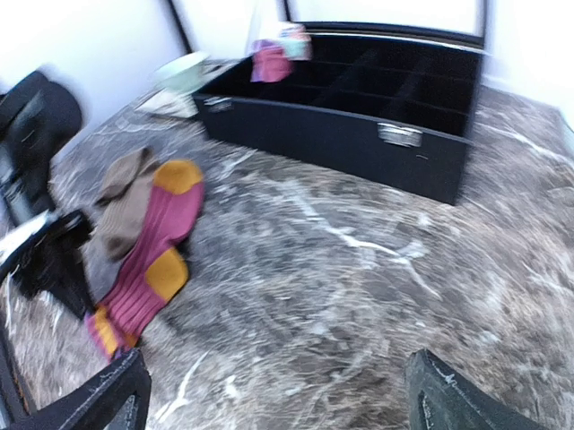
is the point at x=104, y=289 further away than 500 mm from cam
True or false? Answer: false
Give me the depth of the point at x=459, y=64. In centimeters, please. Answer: 34.2 cm
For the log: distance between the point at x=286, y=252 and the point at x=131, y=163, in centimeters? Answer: 30.4 cm
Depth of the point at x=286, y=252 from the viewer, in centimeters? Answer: 27.5 cm
